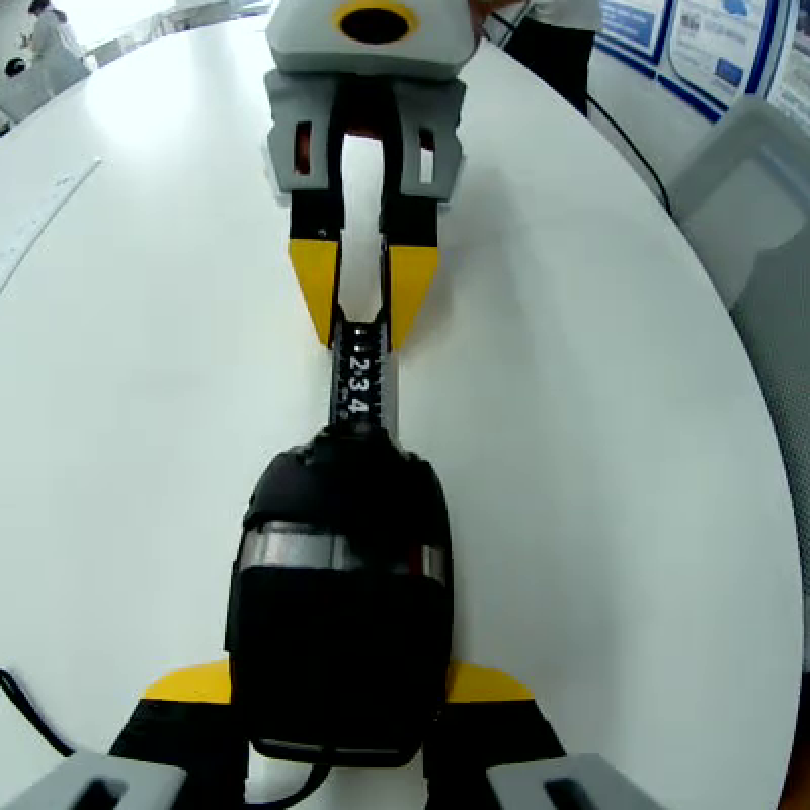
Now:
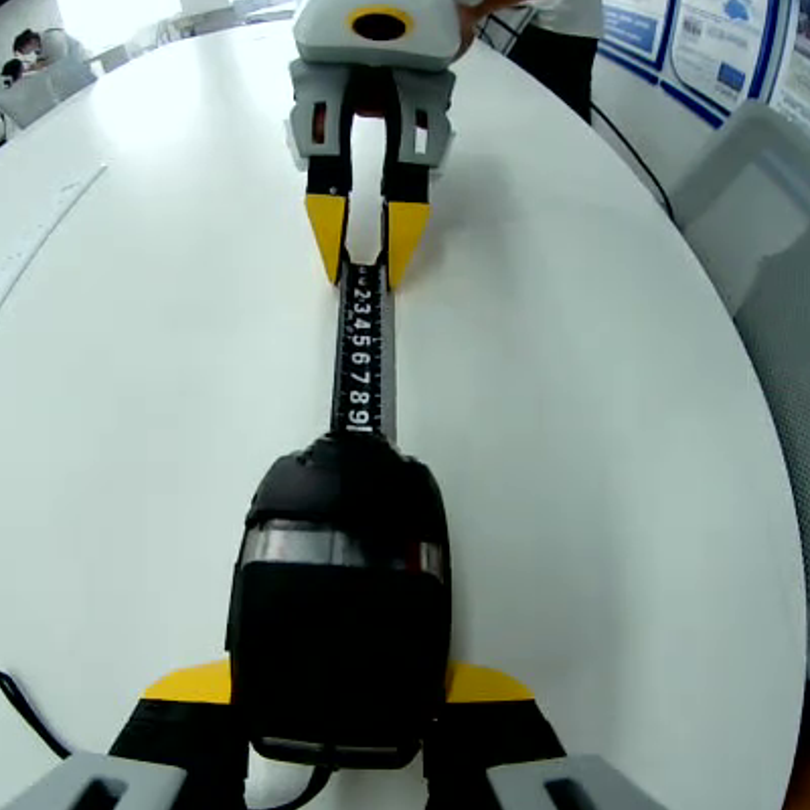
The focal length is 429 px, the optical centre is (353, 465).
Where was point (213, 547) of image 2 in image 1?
[211, 545]
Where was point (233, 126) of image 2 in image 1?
[230, 121]
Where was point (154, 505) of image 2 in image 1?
[152, 504]
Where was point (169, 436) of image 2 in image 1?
[166, 435]
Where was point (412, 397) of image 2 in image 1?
[410, 396]
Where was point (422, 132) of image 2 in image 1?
moved
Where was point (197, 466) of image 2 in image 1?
[195, 465]
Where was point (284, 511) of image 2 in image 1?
[283, 513]
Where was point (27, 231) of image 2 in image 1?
[22, 227]
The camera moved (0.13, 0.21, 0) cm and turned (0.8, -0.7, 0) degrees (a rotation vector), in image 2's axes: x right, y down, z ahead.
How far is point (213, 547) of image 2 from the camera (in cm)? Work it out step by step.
Match in image 1: (211, 545)
Lens distortion: small
Without the rotation = (211, 545) rotated by (-0.8, 0.7, 0) degrees = (216, 551)
Parallax in y = 551 − 547 = 4 px, too small to triangulate
Depth by eye ≈ 16.3 cm
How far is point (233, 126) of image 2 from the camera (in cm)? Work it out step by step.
Match in image 1: (230, 121)
Lens distortion: too large to triangulate
Depth by eye ≈ 33.8 cm
